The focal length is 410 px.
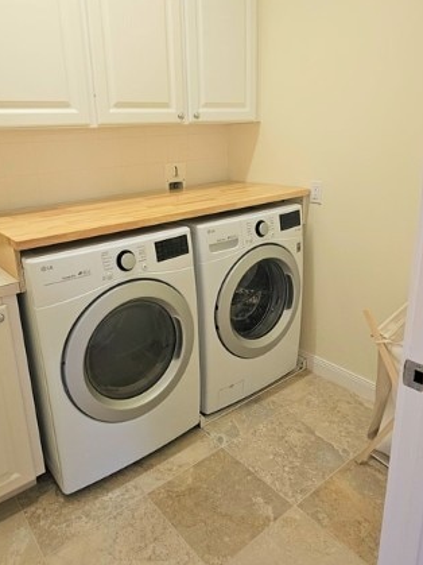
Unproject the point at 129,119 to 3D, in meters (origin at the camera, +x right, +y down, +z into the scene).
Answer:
(-0.36, -0.71, 1.74)

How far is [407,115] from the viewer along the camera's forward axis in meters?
1.71

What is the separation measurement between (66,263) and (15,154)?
788mm

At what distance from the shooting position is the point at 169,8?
173cm

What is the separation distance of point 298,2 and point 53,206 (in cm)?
149

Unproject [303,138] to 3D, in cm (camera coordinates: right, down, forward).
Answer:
(45, -73, 207)

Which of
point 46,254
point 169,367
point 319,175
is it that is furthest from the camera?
point 319,175

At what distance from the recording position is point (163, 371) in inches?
68.1

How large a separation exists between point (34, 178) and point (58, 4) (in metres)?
0.71

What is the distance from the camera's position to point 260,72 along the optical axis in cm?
215

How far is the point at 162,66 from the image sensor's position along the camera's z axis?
1780 mm

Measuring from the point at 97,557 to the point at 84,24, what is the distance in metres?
1.91

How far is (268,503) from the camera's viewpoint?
5.14ft

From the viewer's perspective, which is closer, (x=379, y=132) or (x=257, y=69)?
(x=379, y=132)

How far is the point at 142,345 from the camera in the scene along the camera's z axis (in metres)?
1.70

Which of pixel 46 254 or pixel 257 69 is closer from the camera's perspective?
pixel 46 254

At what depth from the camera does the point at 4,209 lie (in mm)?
1782

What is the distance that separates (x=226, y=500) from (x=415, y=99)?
5.63 feet

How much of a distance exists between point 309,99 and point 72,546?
82.4 inches

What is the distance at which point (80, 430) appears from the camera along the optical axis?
1.50 meters

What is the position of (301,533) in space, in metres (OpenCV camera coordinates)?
(0.29, 0.84, 1.46)

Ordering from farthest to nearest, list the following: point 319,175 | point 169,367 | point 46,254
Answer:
point 319,175, point 169,367, point 46,254
